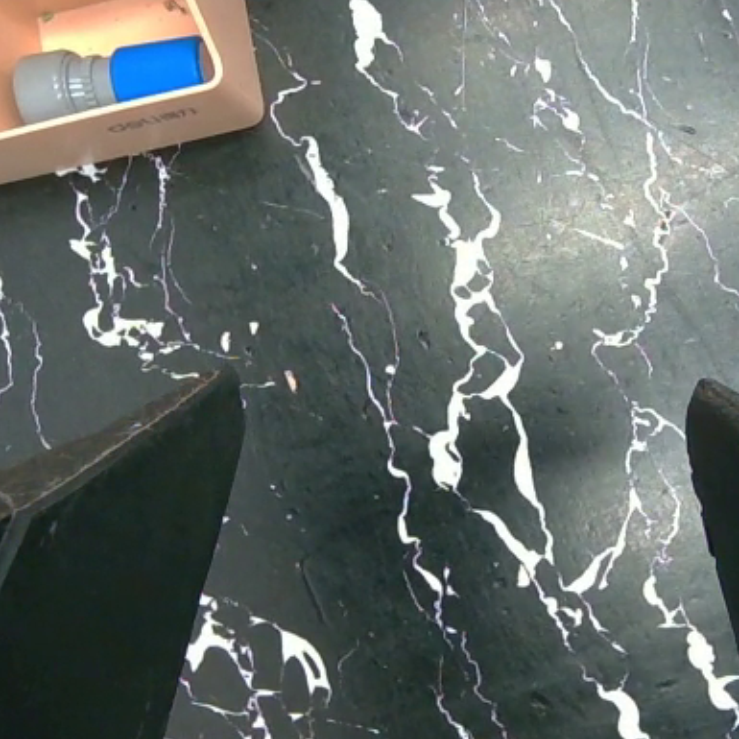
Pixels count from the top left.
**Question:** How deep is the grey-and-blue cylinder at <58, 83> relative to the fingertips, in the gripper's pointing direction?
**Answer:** About 0.14 metres, forward only.

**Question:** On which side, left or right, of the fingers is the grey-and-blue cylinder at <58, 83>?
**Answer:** For the grey-and-blue cylinder at <58, 83>, it's left.

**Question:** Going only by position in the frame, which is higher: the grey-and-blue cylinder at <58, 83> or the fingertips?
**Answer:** In the frame, the grey-and-blue cylinder at <58, 83> appears higher than the fingertips.

